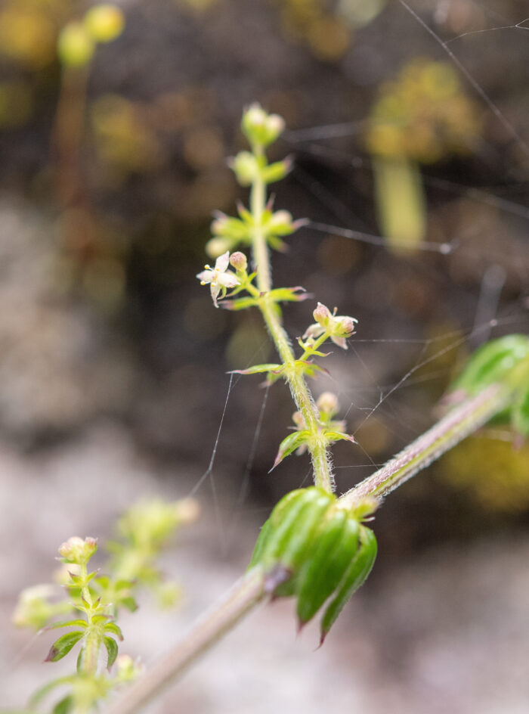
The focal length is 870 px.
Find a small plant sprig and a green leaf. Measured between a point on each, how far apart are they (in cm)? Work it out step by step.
Small plant sprig: at (269, 298), depth: about 6.1 cm
Green leaf: at (351, 578), depth: about 5.3 cm
Difference in the image plane: about 1.8 cm
Depth difference = 6.1 - 5.3 = 0.8 cm
Straight-line distance = sqrt(difference in the image plane^2 + depth difference^2) = sqrt(1.8^2 + 0.8^2) = 2.0 cm
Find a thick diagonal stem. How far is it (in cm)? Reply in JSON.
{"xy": [431, 445], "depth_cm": 6.3}
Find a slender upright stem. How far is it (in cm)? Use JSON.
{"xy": [283, 340], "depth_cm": 5.9}
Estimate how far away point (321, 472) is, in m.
0.06
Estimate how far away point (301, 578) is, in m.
0.05
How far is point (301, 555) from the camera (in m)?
0.05
